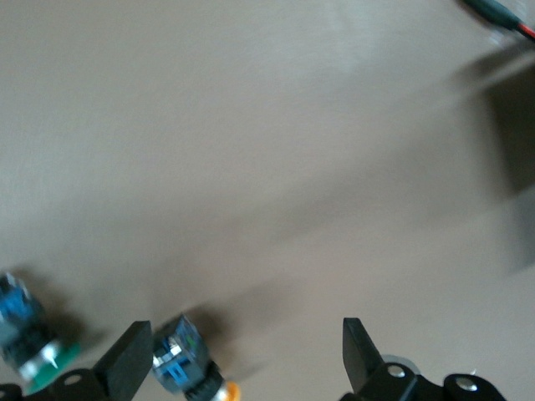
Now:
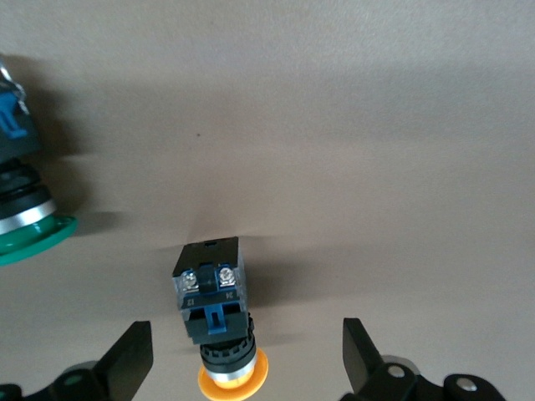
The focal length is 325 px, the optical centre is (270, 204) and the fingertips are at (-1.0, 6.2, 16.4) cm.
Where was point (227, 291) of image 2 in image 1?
[177, 353]
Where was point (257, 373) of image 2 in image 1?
[232, 399]
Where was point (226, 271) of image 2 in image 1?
[172, 340]
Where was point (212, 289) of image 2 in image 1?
[168, 356]
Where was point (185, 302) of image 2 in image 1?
[156, 372]
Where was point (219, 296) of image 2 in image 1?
[174, 359]
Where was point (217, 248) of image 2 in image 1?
[168, 327]
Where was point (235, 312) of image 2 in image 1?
[188, 365]
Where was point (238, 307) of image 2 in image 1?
[189, 361]
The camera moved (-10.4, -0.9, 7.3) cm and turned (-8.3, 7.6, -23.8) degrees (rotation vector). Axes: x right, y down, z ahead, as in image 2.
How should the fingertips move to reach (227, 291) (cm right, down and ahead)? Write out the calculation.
Same point in image 1: (177, 353)
Lens distortion: small
Without the rotation = (177, 353) rotated by (8.3, -7.6, 23.8) degrees = (90, 249)
Shift in x = 90 - 227 = -137 px
Pixels from centre = 90 - 270 = -180 px
Depth = (focal length × move right - pixels from centre × move ahead) / shift = (325 × (-10.4) - (-180) × 7.3) / (-137) = (-3380 - (-1314)) / (-137) = -2066 / (-137) = 15.1 cm
Right of the camera = (x - centre x) × depth / focal length = (227 - 270) × 15.1 / 325 = -2.0 cm
Down from the camera = (y - centre y) × depth / focal length = (291 - 204) × 15.1 / 325 = 4.0 cm
From the fingertips = (right, down, depth) - fingertips = (-2.0, 4.0, 15.1) - (-1.0, 6.2, 16.4) = (-1.0, -2.2, -1.3) cm
Is that point where the fingertips would close? no
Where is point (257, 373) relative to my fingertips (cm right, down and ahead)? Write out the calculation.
Same point in image 1: (232, 399)
Lens distortion: small
Without the rotation = (232, 399) rotated by (8.3, -7.6, 23.8) degrees = (128, 308)
Shift in x = 128 - 257 = -129 px
Pixels from centre = 128 - 270 = -142 px
Depth = (focal length × move right - pixels from centre × move ahead) / shift = (325 × (-10.4) - (-142) × 7.3) / (-129) = (-3380 - (-1036.6)) / (-129) = -2343.4 / (-129) = 18.2 cm
Right of the camera = (x - centre x) × depth / focal length = (257 - 270) × 18.2 / 325 = -0.7 cm
Down from the camera = (y - centre y) × depth / focal length = (373 - 204) × 18.2 / 325 = 9.5 cm
From the fingertips = (right, down, depth) - fingertips = (-0.7, 9.5, 18.2) - (-1.0, 6.2, 16.4) = (0.3, 3.3, 1.8) cm
Is that point where the fingertips would close? no
